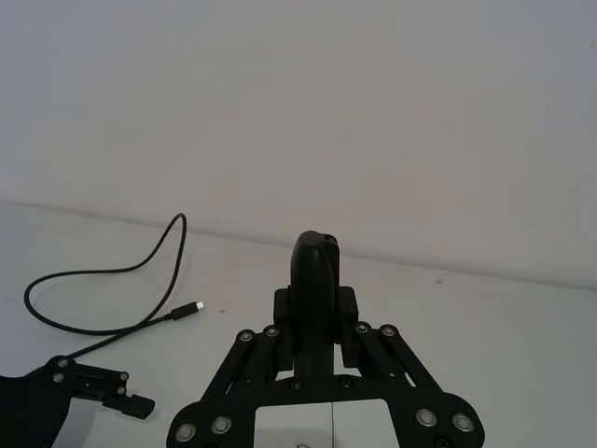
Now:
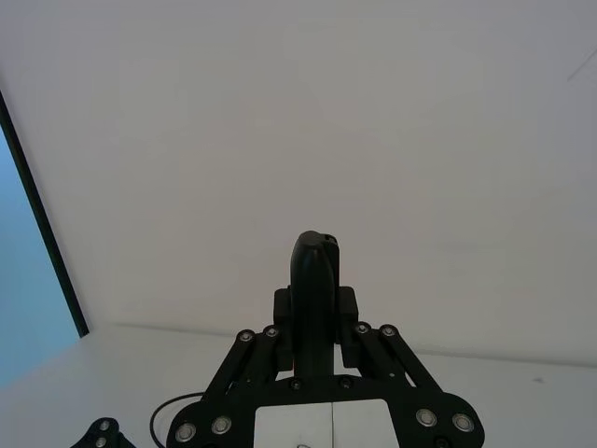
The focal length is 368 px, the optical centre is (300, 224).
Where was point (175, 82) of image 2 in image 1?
out of view
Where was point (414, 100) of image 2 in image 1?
out of view
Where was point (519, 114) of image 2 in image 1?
out of view
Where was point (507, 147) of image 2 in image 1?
[467, 28]
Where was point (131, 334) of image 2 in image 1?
[21, 199]
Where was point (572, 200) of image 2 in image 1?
[513, 98]
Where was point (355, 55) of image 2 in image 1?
out of view
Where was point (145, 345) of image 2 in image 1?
[37, 211]
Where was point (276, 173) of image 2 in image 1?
[213, 18]
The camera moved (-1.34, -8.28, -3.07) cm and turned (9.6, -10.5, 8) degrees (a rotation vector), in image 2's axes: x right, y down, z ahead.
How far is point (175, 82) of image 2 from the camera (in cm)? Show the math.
Match in image 1: out of view, so can't triangulate
Depth by eye ~ 48.9 cm
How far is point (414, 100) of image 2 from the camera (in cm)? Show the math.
Match in image 1: out of view, so can't triangulate
Depth by eye ~ 41.3 cm
